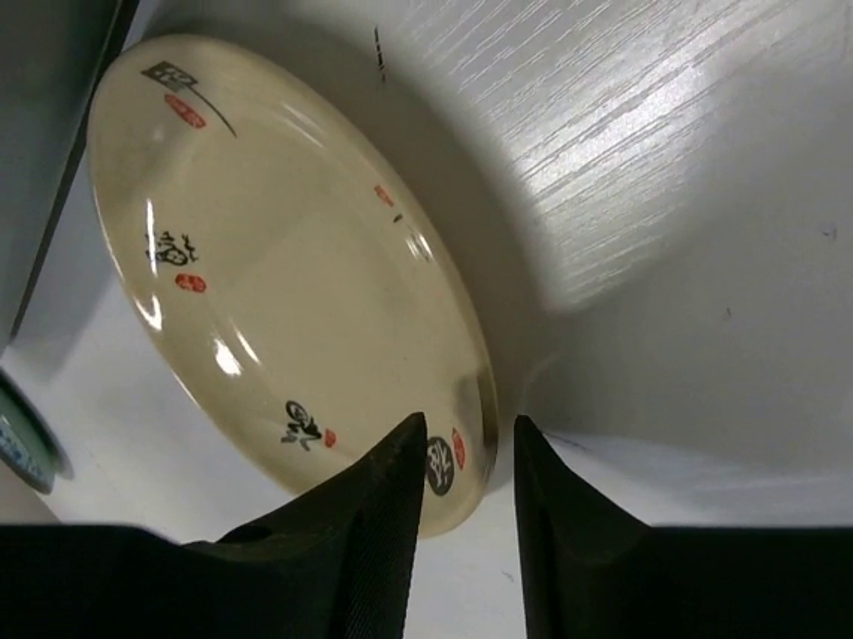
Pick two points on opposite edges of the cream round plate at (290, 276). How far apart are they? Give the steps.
Physical size ≈ 14.4 cm
Opposite edges: (133, 49), (456, 523)
Apparent size = √((456 − 133)² + (523 − 49)²) = 574 px
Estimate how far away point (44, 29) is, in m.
0.13
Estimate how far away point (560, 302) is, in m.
0.13
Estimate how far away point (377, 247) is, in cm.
14.5
